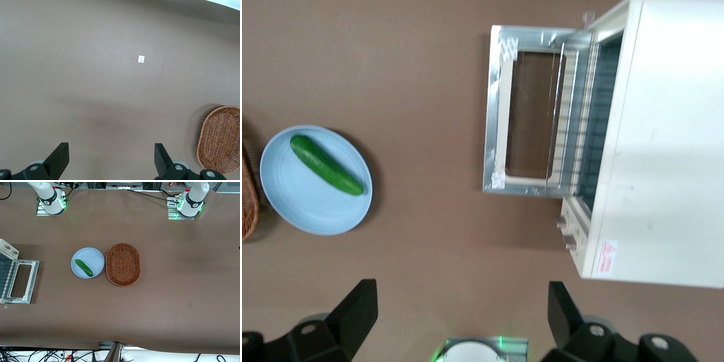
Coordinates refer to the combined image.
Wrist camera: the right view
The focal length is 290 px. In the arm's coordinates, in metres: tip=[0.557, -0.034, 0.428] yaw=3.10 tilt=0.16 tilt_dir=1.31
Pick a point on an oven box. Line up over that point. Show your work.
Oven box: pixel (663, 151)
Where the gripper would land: (489, 148)
Gap right in the image ≈ 0.218 m
Gap up in the image ≈ 0.027 m
Image right, in the arm's axes = (cos(yaw), sin(yaw)) = (cos(3.10), sin(3.10)) = (-0.999, 0.042)
Image up, in the arm's axes = (-sin(yaw), cos(yaw)) = (-0.042, -0.999)
Move = gap right * image right + gap up * image up = 0.218 * (-0.999, 0.042) + 0.027 * (-0.042, -0.999) = (-0.219, -0.018) m
Target = tip + move = (0.557, -0.034) + (-0.219, -0.018) = (0.338, -0.052) m
Length of the move = sqrt((-0.219)^2 + (-0.018)^2) = 0.220 m
Lined up to begin with (within 0.02 m)? 0.220 >= 0.02, so no
